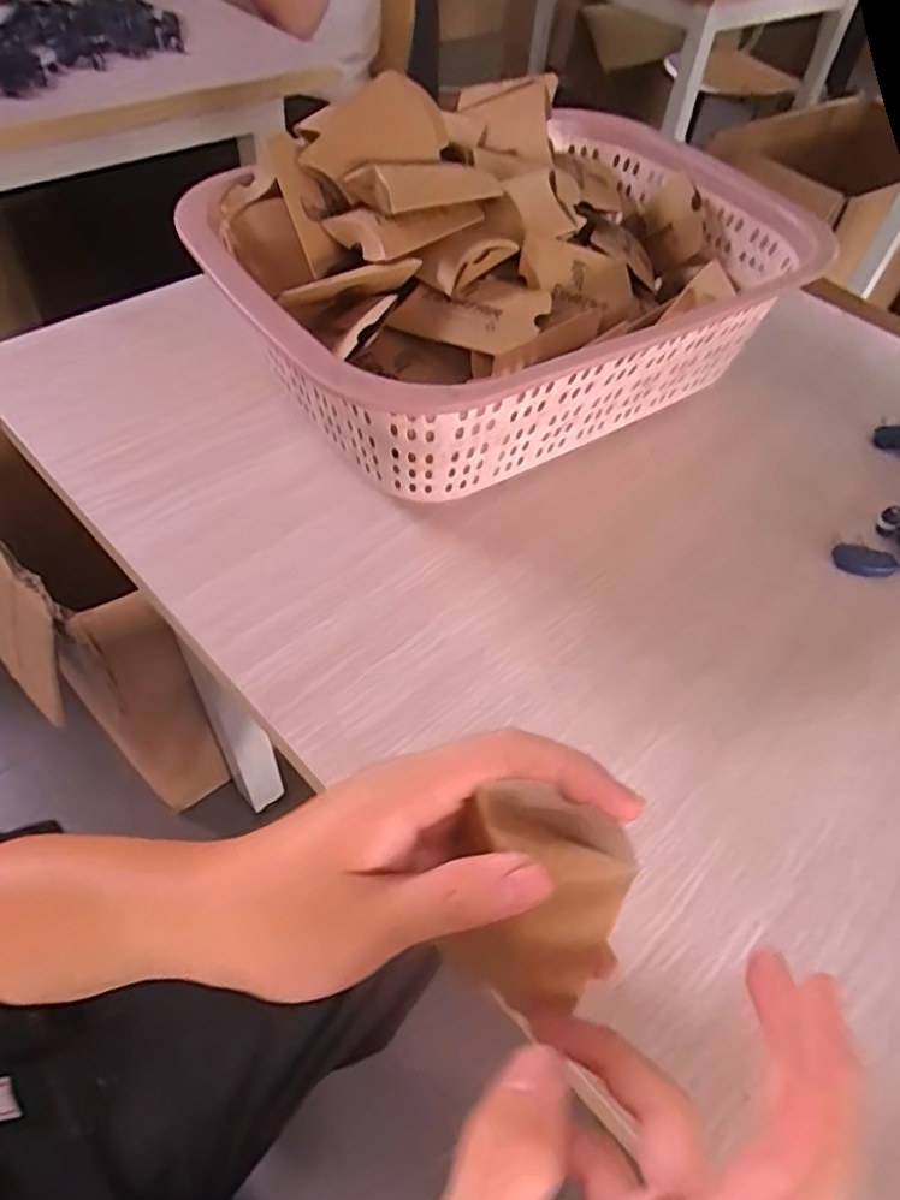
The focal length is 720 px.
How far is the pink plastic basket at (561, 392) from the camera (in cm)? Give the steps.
Endpoints: (259, 343), (834, 235)
Real span ≈ 38.0 cm
Span in pixels = sqrt((834 - 259)^2 + (343 - 235)^2) = 585 px
Depth = focal length * real span / span in pixels = 720 * 38.0 / 585 = 46.8 cm
